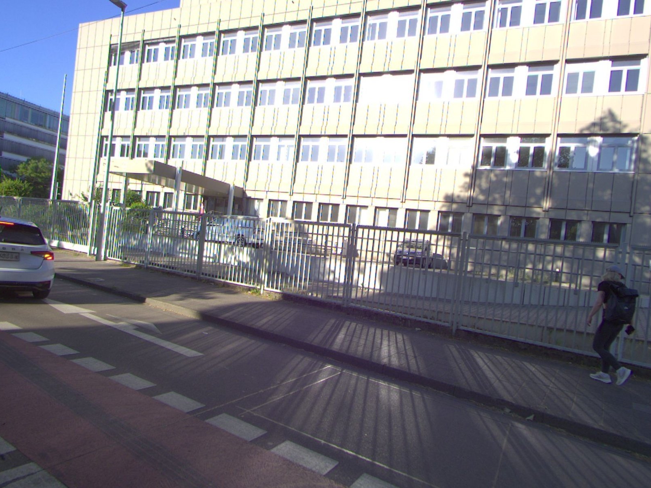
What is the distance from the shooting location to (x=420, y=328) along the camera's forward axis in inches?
317

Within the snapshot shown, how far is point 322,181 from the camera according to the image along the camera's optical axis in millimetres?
32376

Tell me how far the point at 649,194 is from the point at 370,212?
17.3 m

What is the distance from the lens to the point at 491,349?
276 inches

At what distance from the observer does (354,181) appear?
31.3 m

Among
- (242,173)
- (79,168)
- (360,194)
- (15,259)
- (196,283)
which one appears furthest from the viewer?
(79,168)

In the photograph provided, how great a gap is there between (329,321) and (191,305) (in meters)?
2.91

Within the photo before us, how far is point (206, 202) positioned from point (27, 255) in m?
30.1

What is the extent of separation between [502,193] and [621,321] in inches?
918

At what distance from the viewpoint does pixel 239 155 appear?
3603cm

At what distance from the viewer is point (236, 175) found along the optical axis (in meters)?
35.8

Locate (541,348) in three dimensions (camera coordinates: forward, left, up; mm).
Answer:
(6815, -3728, -1738)

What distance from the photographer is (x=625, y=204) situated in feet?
78.9

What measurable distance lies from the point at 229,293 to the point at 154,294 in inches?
73.3

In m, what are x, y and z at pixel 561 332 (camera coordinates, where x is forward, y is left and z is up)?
(7.14, -4.26, -1.54)

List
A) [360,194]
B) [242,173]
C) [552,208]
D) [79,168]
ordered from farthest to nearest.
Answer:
[79,168]
[242,173]
[360,194]
[552,208]

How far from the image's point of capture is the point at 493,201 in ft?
88.6

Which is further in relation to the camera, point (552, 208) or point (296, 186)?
point (296, 186)

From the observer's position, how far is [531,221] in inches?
1040

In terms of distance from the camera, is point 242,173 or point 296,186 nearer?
point 296,186

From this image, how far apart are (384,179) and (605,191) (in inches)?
555

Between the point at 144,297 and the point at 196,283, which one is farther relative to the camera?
the point at 196,283

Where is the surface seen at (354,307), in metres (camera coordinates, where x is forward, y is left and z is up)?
(9.02, -0.67, -1.37)
